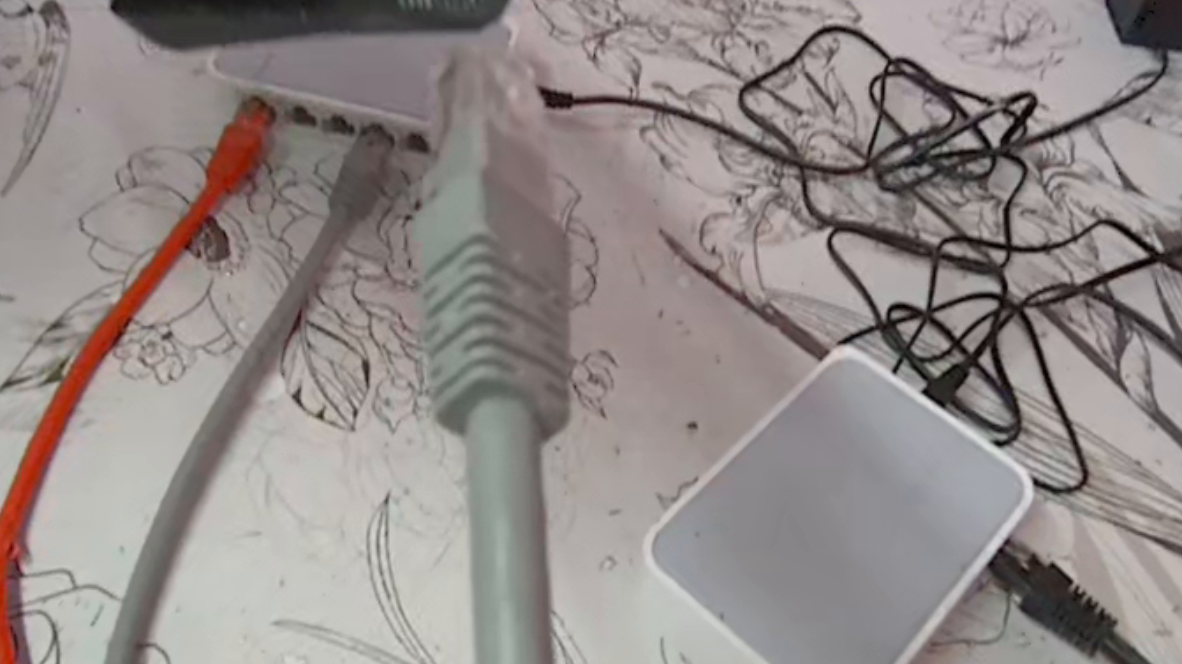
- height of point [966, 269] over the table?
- about 0.0 in
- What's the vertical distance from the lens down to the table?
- about 11.2 in
